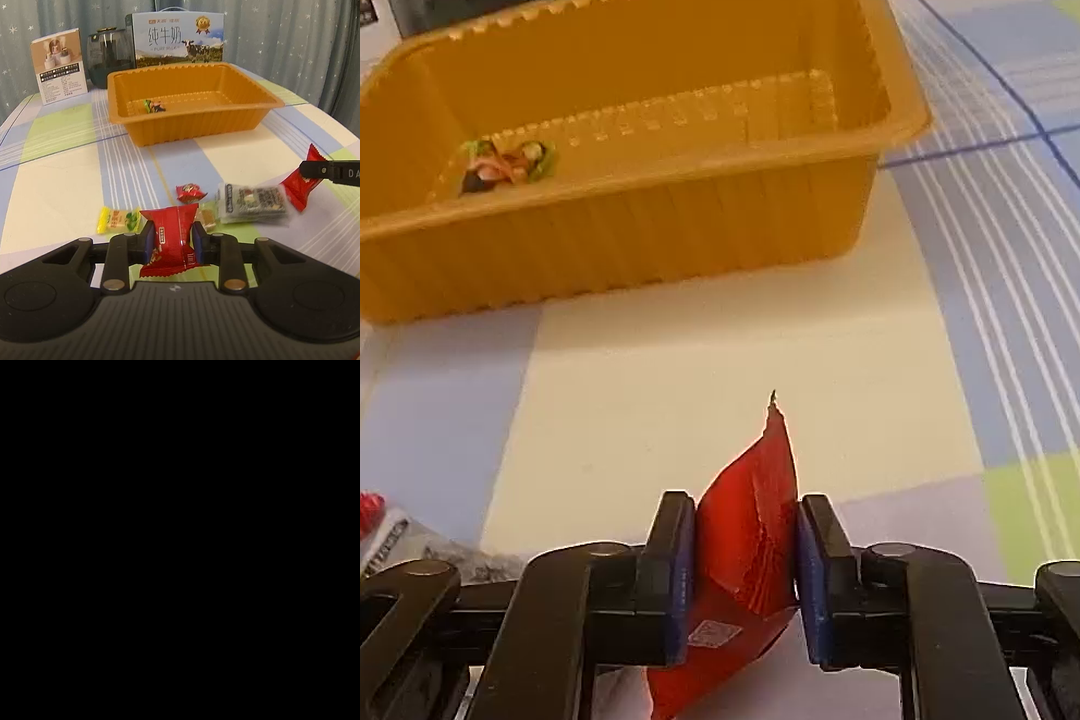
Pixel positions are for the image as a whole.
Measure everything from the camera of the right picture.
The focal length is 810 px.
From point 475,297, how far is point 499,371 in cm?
4.0

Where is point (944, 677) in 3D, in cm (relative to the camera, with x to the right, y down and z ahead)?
(2.0, 2.9, 6.9)

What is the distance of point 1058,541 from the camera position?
0.621 feet

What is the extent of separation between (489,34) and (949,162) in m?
0.26

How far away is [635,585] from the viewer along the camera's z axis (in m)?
0.10

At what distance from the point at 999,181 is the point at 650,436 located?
176 millimetres

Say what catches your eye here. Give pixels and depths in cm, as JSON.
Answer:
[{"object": "red packet", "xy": [742, 552], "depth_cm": 13.1}, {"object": "orange tray", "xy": [573, 264], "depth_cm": 29.6}]

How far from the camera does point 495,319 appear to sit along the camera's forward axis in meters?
0.32

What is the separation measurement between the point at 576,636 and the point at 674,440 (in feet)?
0.56

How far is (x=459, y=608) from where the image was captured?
0.09 meters

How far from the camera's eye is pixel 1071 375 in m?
0.23

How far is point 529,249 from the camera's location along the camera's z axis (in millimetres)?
286

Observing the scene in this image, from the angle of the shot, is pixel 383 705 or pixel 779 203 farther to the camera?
pixel 779 203

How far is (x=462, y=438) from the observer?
0.27m

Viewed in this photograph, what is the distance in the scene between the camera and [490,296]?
0.32 m

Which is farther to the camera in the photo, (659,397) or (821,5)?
(821,5)

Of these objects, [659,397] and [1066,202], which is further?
[1066,202]

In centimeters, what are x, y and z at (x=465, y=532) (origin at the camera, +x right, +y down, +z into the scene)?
(-7.8, 5.4, 23.8)
